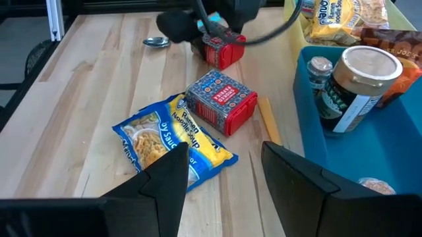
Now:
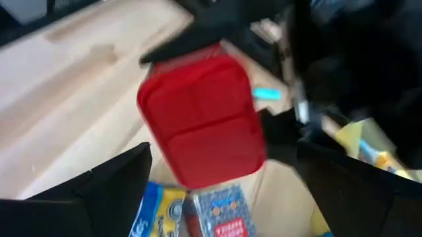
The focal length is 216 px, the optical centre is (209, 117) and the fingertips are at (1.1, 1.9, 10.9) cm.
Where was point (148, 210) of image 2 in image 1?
[165, 116]
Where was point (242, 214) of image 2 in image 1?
[228, 82]
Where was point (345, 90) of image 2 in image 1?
out of view
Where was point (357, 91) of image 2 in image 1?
out of view
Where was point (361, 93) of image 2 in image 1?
out of view
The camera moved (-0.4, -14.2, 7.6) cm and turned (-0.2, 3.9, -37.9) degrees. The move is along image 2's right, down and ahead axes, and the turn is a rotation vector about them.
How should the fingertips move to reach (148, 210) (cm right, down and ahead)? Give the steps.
In image 1: (165, 116)
Lens distortion: small
Corrected for the turn = (165, 116) rotated by (0.2, -3.9, 37.9) degrees = (161, 83)
Disparity in y = 83 − 210 = -127 px
Pixels from centre = 83 − 117 = -34 px
Depth = (focal length × move down − pixels from centre × move ahead) / disparity = (216 × (-14.2) − (-34) × 7.6) / (-127) = (-3067.2 − (-258.4)) / (-127) = -2808.8 / (-127) = 22.1 cm
Right of the camera = (x − centre x) × depth / focal length = (148 − 209) × 22.1 / 216 = -6.2 cm
Down from the camera = (y − centre y) × depth / focal length = (210 − 117) × 22.1 / 216 = 9.5 cm
Offset = (right, down, depth) − fingertips = (-6.2, 9.5, 22.1) − (1.1, 1.9, 10.9) = (-7.3, 7.6, 11.2) cm
Between the fingers? no
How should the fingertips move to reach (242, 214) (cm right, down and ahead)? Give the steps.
In image 1: (228, 82)
Lens distortion: small
Corrected for the turn = (228, 82) rotated by (0.2, -3.9, 37.9) degrees = (232, 96)
Disparity in y = 96 − 214 = -118 px
Pixels from centre = 96 − 117 = -21 px
Depth = (focal length × move down − pixels from centre × move ahead) / disparity = (216 × (-14.2) − (-21) × 7.6) / (-118) = (-3067.2 − (-159.6)) / (-118) = -2907.6 / (-118) = 24.6 cm
Right of the camera ≈ 3.9 cm
Down from the camera ≈ 11.2 cm
Offset = (right, down, depth) − fingertips = (3.9, 11.2, 24.6) − (1.1, 1.9, 10.9) = (2.8, 9.3, 13.7) cm
Between the fingers? no
